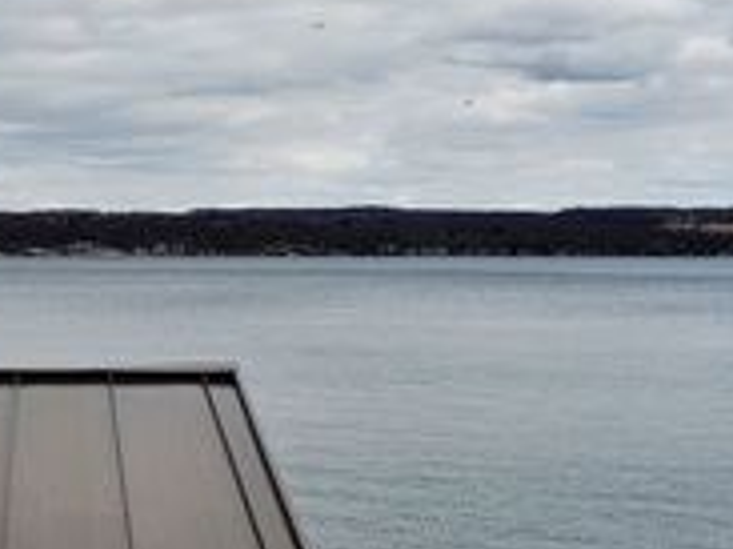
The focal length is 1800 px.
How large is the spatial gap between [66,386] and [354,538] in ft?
76.6

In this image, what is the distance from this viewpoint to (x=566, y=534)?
134 ft

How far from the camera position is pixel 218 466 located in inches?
579

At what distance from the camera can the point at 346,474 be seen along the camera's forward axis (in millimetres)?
48532

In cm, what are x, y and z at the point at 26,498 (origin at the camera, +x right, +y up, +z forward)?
(-264, -175, 1386)

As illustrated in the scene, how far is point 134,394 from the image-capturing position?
54.5 feet

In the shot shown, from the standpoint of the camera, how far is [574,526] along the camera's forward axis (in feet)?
138

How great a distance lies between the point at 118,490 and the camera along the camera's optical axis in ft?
46.2

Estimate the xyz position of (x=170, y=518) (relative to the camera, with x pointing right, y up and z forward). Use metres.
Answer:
(-1.48, -1.85, 13.63)

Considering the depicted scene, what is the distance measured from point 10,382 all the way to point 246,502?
391cm

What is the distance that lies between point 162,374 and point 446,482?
31134 millimetres

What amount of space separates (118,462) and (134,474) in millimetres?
314

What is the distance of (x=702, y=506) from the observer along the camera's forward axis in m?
45.7

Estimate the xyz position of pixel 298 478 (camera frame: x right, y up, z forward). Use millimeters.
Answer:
(-1819, -5339, 47602)

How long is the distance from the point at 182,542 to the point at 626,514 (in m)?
31.9

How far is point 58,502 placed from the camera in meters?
13.8

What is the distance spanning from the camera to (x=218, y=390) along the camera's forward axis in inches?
652
